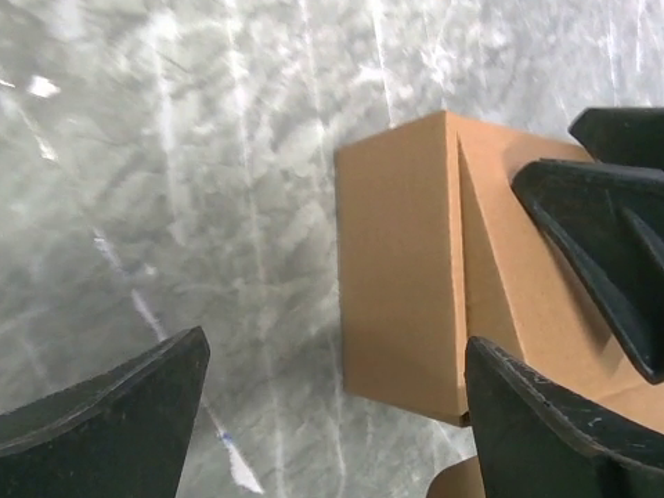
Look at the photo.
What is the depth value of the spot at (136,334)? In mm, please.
Approximately 173mm.
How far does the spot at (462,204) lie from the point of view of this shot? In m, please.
About 0.178m from the camera.
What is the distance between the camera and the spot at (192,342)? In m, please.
0.139m from the camera.
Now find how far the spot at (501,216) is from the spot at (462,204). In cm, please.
approx 1.3cm
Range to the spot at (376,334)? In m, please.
The spot at (376,334) sits about 0.203m away.
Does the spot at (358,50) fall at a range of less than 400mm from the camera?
yes
